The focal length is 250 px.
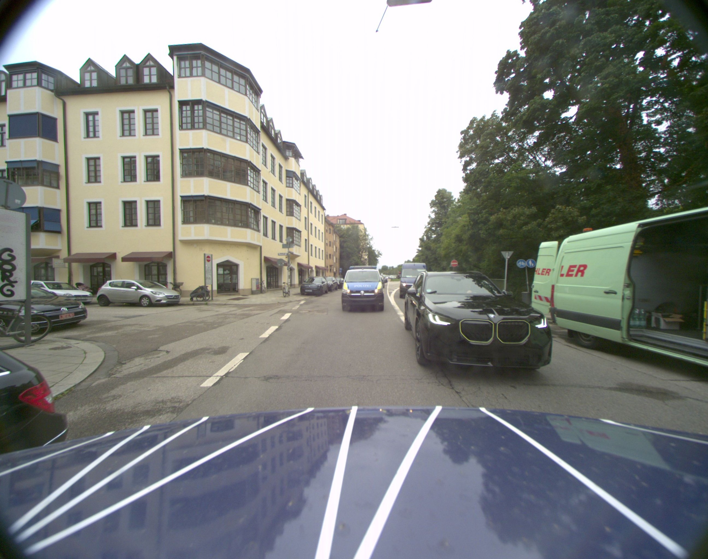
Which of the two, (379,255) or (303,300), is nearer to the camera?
(303,300)

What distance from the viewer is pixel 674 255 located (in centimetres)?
465

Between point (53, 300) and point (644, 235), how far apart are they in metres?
15.5

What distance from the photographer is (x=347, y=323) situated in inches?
347

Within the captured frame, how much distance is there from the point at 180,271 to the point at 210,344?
1419 centimetres

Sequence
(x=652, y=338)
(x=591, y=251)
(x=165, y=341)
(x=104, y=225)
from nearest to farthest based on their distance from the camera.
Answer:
(x=652, y=338), (x=591, y=251), (x=165, y=341), (x=104, y=225)

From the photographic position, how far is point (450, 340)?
3.61 m

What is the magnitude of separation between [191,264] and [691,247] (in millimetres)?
21755

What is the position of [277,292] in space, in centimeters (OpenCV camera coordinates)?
(-739, 96, 2370)

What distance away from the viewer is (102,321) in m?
9.41

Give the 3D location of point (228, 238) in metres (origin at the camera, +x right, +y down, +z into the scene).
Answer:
(-9.05, -3.14, 17.75)

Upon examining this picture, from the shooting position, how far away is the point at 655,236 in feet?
14.6

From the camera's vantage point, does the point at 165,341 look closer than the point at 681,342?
No

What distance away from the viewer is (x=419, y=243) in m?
79.6

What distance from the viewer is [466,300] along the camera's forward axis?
5.38 meters

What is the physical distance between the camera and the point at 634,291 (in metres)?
4.54

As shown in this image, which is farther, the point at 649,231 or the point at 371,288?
the point at 371,288

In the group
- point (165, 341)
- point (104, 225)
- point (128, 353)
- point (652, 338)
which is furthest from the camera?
point (104, 225)

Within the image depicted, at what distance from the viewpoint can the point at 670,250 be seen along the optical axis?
15.2ft

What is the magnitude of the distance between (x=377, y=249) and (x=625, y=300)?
249 feet

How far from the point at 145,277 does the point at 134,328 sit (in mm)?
12837

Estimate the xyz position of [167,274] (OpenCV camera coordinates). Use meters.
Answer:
(-13.21, -0.53, 17.44)

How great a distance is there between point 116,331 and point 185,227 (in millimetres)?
11161
